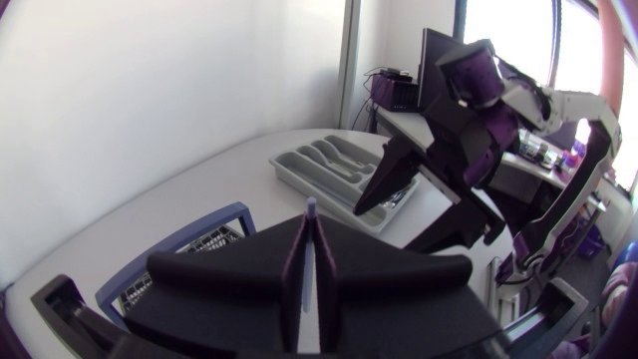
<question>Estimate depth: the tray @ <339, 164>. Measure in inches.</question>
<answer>From where the picture was taken, the tray @ <339, 164> is about 28.6 in away.</answer>
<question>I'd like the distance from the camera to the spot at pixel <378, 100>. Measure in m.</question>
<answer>The spot at pixel <378, 100> is at a depth of 1.374 m.</answer>
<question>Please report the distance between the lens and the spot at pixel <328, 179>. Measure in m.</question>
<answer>The camera is separated from the spot at pixel <328, 179> by 0.610 m.</answer>
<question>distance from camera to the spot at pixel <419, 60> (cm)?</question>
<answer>The estimated depth of the spot at pixel <419, 60> from the camera is 180.5 cm.</answer>
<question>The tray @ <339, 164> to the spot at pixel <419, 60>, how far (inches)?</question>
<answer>The straight-line distance between the tray @ <339, 164> and the spot at pixel <419, 60> is 68.1 in.</answer>
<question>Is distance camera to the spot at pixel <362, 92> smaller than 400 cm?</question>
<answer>Yes.</answer>
